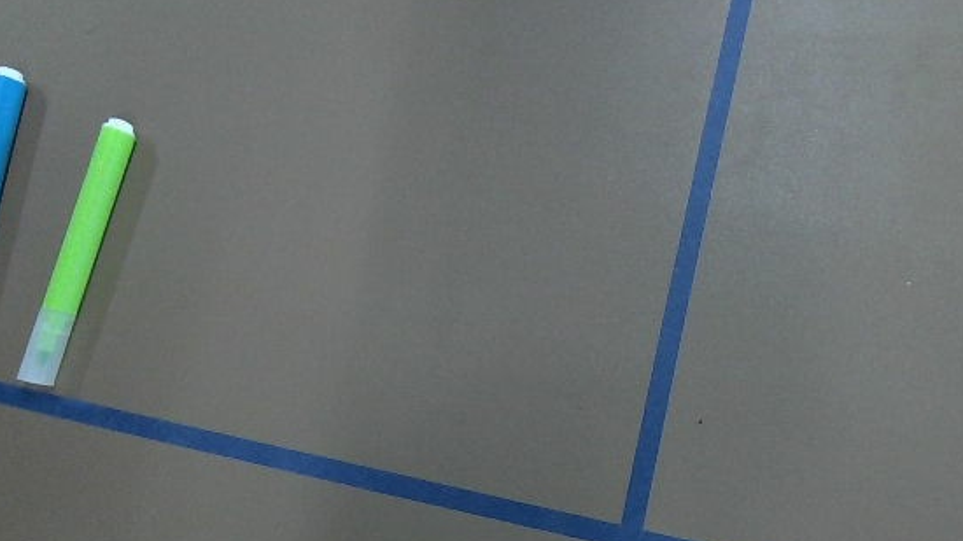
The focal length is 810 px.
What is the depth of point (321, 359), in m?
0.38
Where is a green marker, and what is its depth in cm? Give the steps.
Pixel: (88, 242)
Endpoints: (34, 384), (123, 122)
Size in the image = √((123 - 34)² + (384 - 122)²) = 277 px
True size ≈ 13.2 cm
Depth = focal length × true size / size in the image = 810 × 13.2 / 277 = 38.6 cm
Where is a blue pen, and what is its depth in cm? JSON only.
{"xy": [7, 137], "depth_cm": 40.1}
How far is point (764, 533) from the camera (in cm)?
35.8
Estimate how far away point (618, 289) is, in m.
0.38
